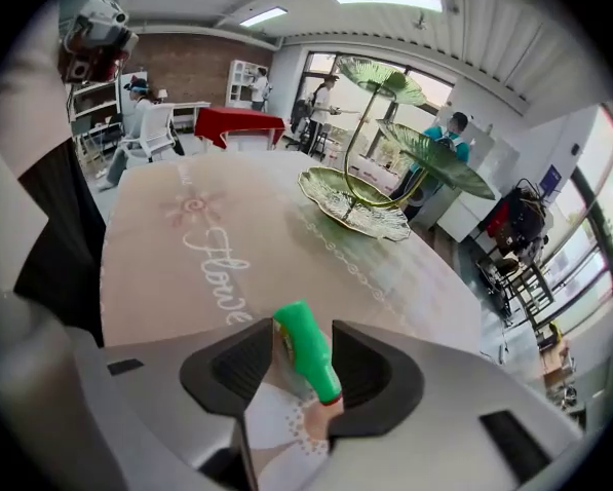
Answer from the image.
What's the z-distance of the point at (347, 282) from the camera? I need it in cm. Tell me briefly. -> Measured from the camera, the point at (347, 282) is 20.5 centimeters away.
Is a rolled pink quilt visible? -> no
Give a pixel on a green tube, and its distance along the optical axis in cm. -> (307, 350), 11.4 centimeters
